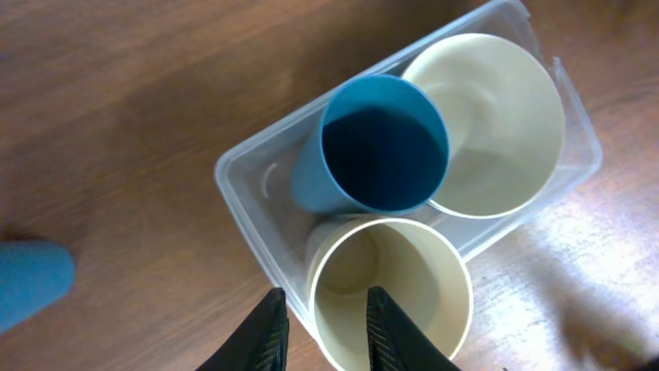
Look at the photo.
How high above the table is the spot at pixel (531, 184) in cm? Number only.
9.0
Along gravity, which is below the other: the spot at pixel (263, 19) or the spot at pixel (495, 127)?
spot at pixel (263, 19)
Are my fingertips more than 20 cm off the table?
yes
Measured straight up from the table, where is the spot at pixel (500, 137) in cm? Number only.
4.7
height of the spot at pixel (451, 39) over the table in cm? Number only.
10.0
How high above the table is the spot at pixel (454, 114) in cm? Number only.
2.9
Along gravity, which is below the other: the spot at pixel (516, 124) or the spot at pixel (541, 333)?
spot at pixel (541, 333)
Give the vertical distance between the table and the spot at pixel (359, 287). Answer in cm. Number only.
2.7
